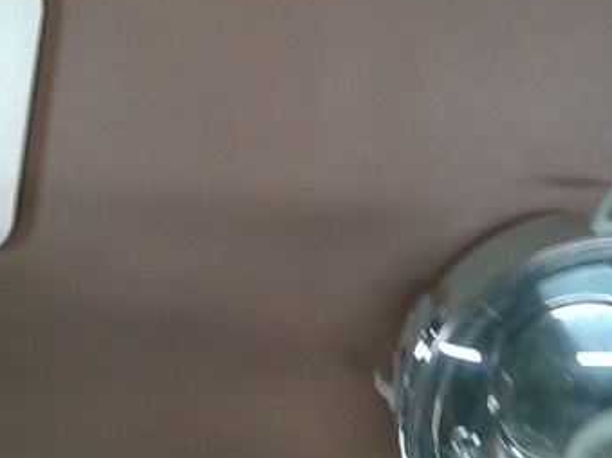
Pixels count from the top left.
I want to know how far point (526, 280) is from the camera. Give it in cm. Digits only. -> 38.2
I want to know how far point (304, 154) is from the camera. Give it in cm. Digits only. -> 51.2
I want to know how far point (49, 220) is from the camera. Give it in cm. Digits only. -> 55.4
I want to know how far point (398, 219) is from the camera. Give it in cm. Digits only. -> 50.5
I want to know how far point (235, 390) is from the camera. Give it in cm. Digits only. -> 54.2
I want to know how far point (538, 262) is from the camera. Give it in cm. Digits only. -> 37.7
